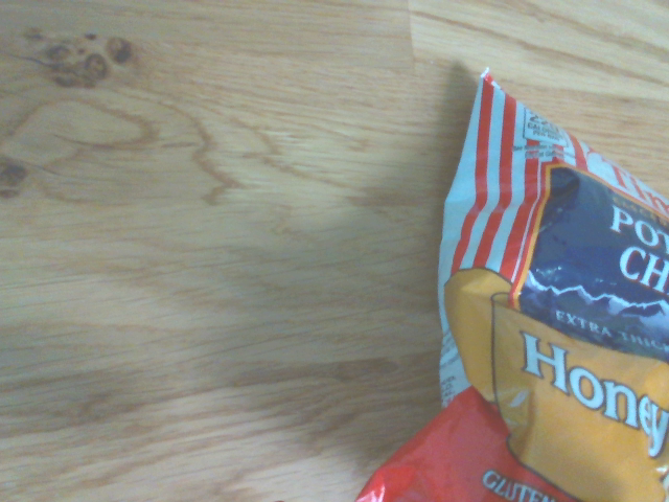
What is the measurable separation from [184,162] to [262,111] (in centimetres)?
3.4

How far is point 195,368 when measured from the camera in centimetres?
19.6

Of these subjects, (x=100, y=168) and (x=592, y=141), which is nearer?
(x=100, y=168)

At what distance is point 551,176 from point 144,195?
0.416 feet

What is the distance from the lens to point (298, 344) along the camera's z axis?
21.2 centimetres

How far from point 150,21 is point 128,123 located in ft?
0.118

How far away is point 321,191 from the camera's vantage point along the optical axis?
22.4 centimetres

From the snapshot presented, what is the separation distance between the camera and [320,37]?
0.234 meters

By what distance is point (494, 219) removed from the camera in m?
0.201

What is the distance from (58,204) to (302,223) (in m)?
0.077

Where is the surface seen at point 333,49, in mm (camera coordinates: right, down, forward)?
(-1, -72, 235)

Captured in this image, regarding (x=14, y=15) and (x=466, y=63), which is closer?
(x=14, y=15)

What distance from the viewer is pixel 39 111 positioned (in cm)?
18.8

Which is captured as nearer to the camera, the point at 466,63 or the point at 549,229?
the point at 549,229

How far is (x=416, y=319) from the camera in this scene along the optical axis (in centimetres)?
23.2

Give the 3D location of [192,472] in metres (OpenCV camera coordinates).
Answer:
(-0.043, 0.068, 0.192)

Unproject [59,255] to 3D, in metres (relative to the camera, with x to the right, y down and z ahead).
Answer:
(-0.080, 0.003, 0.184)

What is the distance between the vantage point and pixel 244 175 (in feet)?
0.697

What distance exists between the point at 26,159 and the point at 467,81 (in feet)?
0.550

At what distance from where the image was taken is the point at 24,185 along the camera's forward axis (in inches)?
7.22
